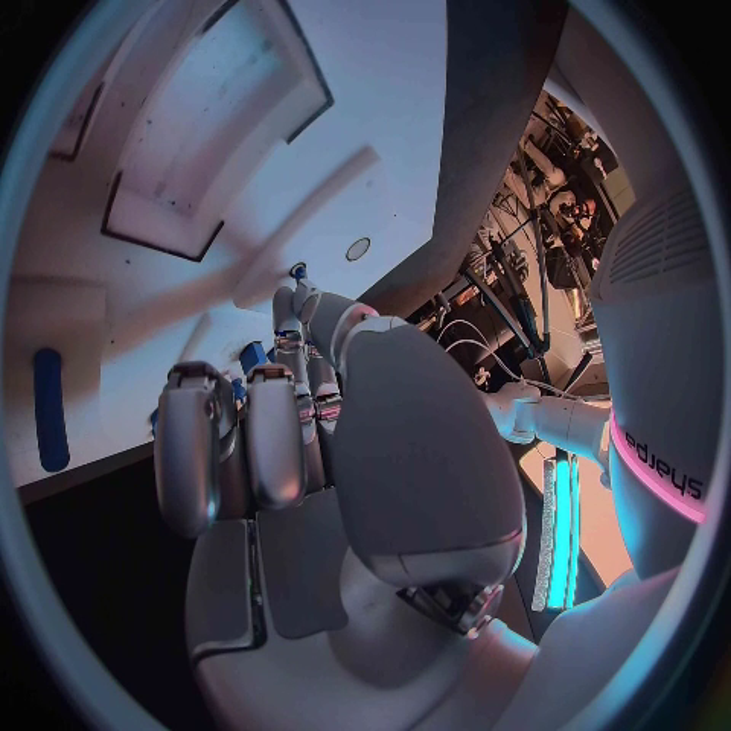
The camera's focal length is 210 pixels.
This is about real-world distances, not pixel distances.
> Please estimate how far the spot at <334, 250> lies from the spot at <462, 194>. Use a full sentence.
The estimated distance from the spot at <462, 194> to the spot at <334, 250> is 15.7 cm.
> Please estimate how far the spot at <437, 247> lies from the spot at <296, 274>. Use a full sentence.
The estimated distance from the spot at <296, 274> to the spot at <437, 247> is 23.4 cm.
> Please estimate how far the spot at <459, 262> lies from the spot at <386, 140>. Use a full sentence.
The estimated distance from the spot at <386, 140> to the spot at <459, 262> is 42.9 cm.
> Depth to the spot at <386, 140>, please. Use a full sentence.
Relative to the camera, the spot at <386, 140> sits at a depth of 8.3 cm.
> Guess how far the spot at <437, 247> is from the lens. Use a full sentence.
In this image, the depth of the spot at <437, 247> is roughly 27.3 cm.
> Depth order question: does the spot at <462, 194> come after the spot at <334, 250> going away from the camera? Return a boolean.
true
> The spot at <296, 274> vs the spot at <459, 262>: is the first one nearer the camera? Return a boolean.
true
